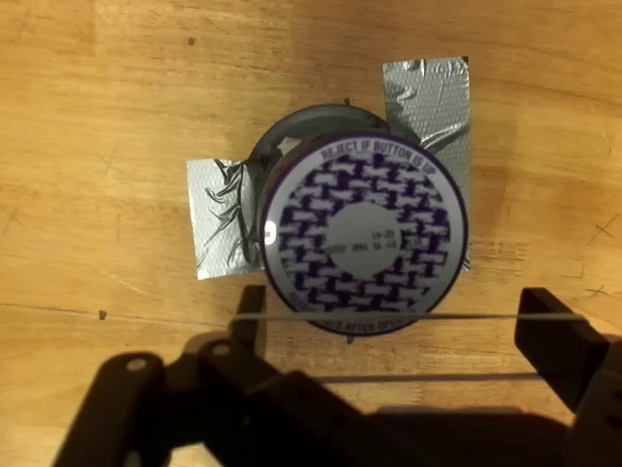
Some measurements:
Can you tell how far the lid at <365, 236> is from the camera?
About 13.9 cm.
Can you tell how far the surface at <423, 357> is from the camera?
About 29.4 cm.
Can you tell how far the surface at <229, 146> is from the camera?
About 26.7 cm.
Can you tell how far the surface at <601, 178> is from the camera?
About 27.8 cm.
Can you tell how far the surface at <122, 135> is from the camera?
About 26.4 cm.
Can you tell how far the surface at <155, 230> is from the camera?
About 27.4 cm.
